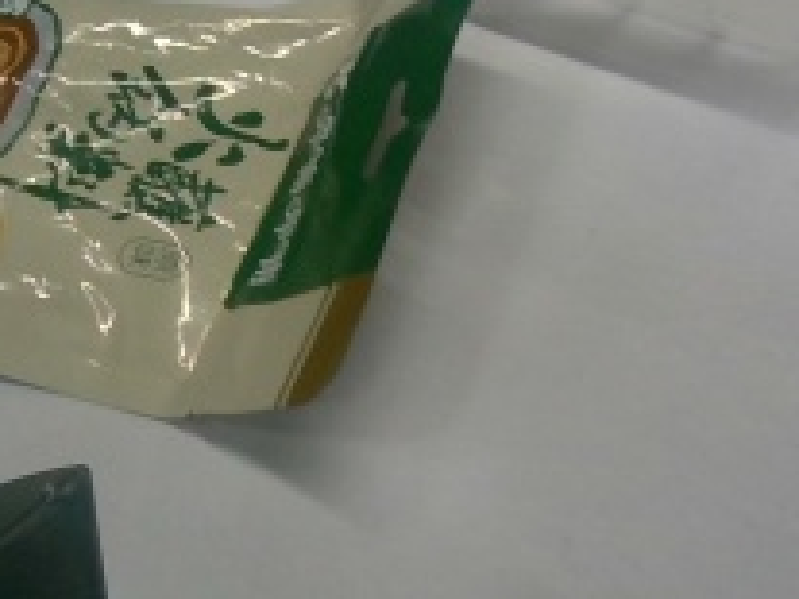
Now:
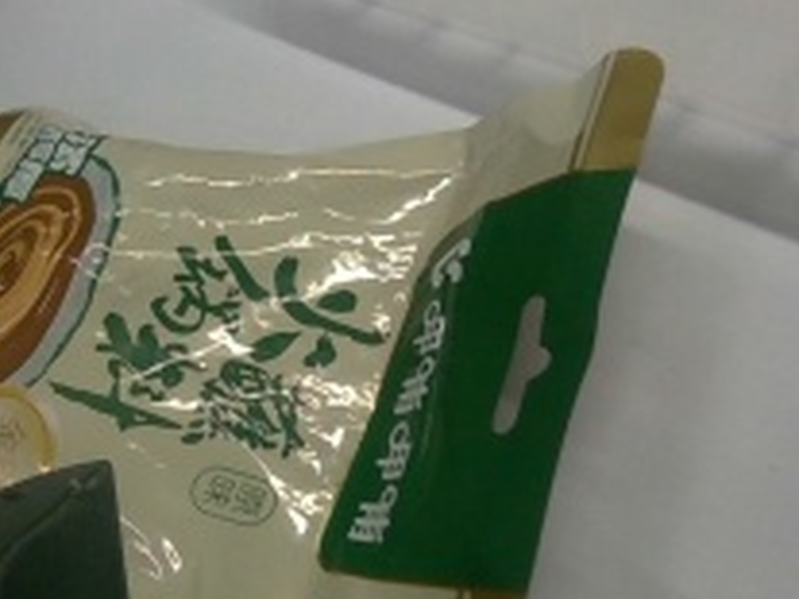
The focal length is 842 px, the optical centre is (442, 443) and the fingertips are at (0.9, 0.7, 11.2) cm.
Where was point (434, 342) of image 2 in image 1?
[324, 135]
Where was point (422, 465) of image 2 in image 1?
[309, 222]
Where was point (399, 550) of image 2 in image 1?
[286, 280]
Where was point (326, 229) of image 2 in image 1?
[238, 61]
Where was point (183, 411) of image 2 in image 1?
[112, 197]
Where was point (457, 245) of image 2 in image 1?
[345, 67]
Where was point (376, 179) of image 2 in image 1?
[279, 25]
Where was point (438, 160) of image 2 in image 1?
[333, 13]
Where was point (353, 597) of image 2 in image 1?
[248, 319]
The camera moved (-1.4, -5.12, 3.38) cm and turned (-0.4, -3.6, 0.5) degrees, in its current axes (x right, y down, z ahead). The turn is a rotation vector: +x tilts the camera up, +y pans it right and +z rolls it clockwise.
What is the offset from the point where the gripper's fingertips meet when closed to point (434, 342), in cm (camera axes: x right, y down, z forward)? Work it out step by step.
Match in image 1: (324, 135)
Lens distortion: small
Corrected for the turn = (324, 135) rotated by (0.4, 3.6, -0.5) degrees = (375, 131)
Disparity in y = 131 - 342 = -211 px
Pixels from centre = 131 - 443 = -312 px
Depth = (focal length · move down - pixels from centre · move ahead) / disparity = (842 · (-5.12) - (-312) · 3.38) / (-211) = (-4311.04 - (-1054.56)) / (-211) = -3256.48 / (-211) = 15.4 cm
Right of the camera = (x - centre x) · depth / focal length = (434 - 442) · 15.4 / 842 = -0.1 cm
Down from the camera = (y - centre y) · depth / focal length = (342 - 443) · 15.4 / 842 = -1.8 cm
From the fingertips = (right, down, depth) - fingertips = (-0.1, -1.8, 15.4) - (0.9, 0.7, 11.2) = (-1.0, -2.5, 4.2) cm
Would closing now pinch that exact spot? no
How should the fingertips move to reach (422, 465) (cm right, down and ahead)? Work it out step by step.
Match in image 1: (309, 222)
Lens distortion: small
Corrected for the turn = (309, 222) rotated by (0.4, 3.6, -0.5) degrees = (361, 218)
Disparity in y = 218 - 465 = -247 px
Pixels from centre = 218 - 443 = -225 px
Depth = (focal length · move down - pixels from centre · move ahead) / disparity = (842 · (-5.12) - (-225) · 3.38) / (-247) = (-4311.04 - (-760.5)) / (-247) = -3550.54 / (-247) = 14.4 cm
Right of the camera = (x - centre x) · depth / focal length = (422 - 442) · 14.4 / 842 = -0.3 cm
Down from the camera = (y - centre y) · depth / focal length = (465 - 443) · 14.4 / 842 = 0.4 cm
From the fingertips = (right, down, depth) - fingertips = (-0.3, 0.4, 14.4) - (0.9, 0.7, 11.2) = (-1.2, -0.3, 3.2) cm
Would closing now pinch that exact spot? no
